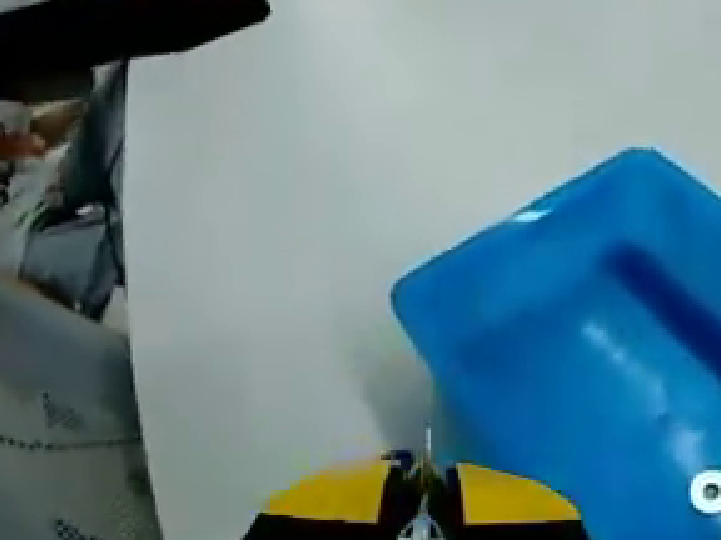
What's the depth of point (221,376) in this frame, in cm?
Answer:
About 23.9 cm.
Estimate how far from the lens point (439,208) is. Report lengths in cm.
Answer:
About 27.2 cm.
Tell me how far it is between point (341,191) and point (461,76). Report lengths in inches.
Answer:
About 5.2 in.
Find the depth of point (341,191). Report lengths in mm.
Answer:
About 301 mm.
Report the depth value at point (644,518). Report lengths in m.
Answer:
About 0.145 m.
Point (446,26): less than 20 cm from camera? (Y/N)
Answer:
N.
